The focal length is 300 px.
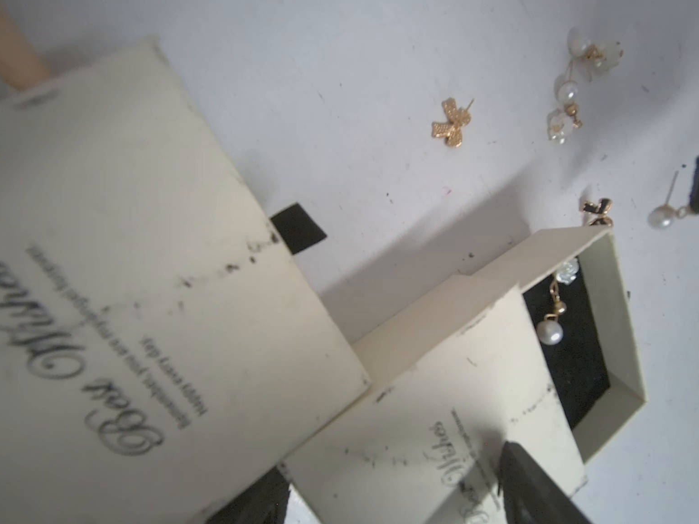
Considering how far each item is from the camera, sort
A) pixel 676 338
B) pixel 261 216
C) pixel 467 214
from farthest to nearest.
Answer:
1. pixel 676 338
2. pixel 467 214
3. pixel 261 216

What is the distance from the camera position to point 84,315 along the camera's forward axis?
0.060 meters

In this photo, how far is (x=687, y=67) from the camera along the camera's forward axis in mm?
154

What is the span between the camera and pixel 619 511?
0.169m

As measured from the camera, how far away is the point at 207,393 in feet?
0.221

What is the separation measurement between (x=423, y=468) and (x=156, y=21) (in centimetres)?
13.8

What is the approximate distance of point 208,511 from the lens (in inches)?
2.71

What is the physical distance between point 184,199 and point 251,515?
65mm

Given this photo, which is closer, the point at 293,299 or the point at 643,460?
the point at 293,299

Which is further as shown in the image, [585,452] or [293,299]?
[585,452]

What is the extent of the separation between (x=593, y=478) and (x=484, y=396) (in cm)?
13.9

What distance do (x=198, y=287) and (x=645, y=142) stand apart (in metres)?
0.212

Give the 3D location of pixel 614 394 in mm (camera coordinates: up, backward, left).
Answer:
(-62, -144, -133)

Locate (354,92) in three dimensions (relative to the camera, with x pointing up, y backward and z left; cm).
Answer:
(5.4, -10.5, -0.2)

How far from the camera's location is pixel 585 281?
0.432 feet

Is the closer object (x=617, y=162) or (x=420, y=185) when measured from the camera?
(x=420, y=185)

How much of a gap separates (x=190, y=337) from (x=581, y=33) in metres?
0.187

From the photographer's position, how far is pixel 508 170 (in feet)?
0.413

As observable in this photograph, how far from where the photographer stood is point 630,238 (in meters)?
0.152

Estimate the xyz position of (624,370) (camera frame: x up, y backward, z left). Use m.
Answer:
(-0.048, -0.136, -0.131)

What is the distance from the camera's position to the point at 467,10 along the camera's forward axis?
0.114m

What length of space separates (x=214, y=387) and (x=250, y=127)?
7.0 cm

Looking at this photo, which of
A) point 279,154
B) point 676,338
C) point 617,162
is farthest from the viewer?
point 676,338
